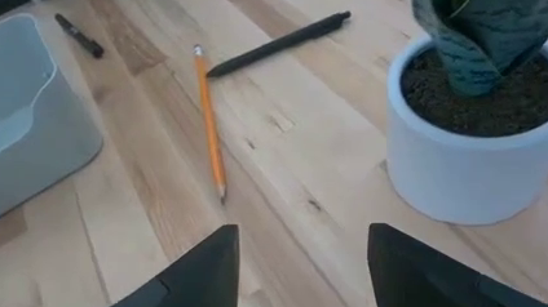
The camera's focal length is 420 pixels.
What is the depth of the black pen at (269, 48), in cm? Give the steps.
True size: about 14.4 cm
Edge pixels: (207, 75), (349, 16)
Apparent size = sqrt((349 - 207)^2 + (75 - 16)^2) = 154 px
Depth = focal length * true size / apparent size = 420 * 14.4 / 154 = 39.3 cm
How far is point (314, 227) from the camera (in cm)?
27.4
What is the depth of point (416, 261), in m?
0.082
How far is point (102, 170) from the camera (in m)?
0.348
